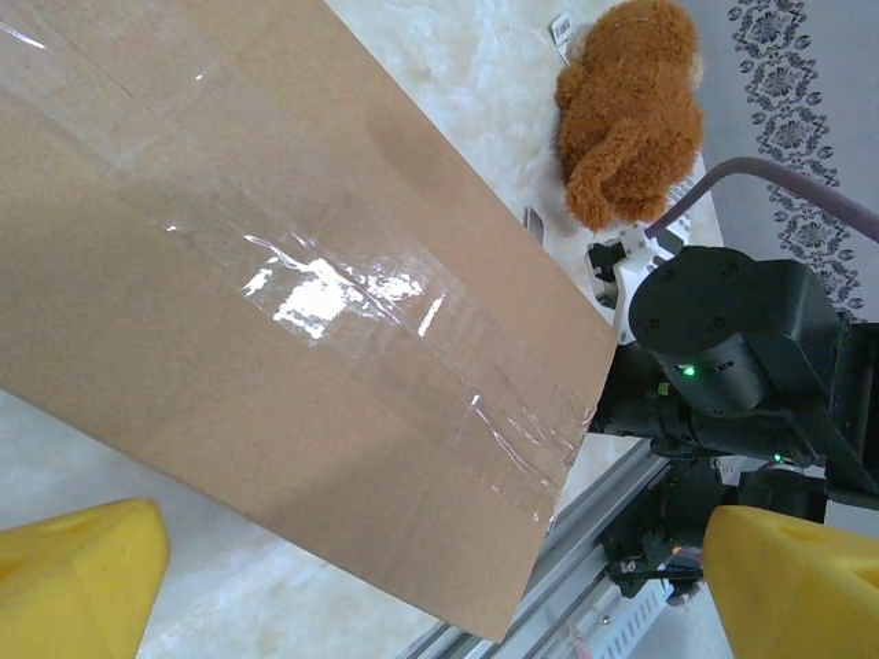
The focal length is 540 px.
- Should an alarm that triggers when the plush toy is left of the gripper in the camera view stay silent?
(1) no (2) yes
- (2) yes
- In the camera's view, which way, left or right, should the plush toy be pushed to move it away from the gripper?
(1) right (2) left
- (1) right
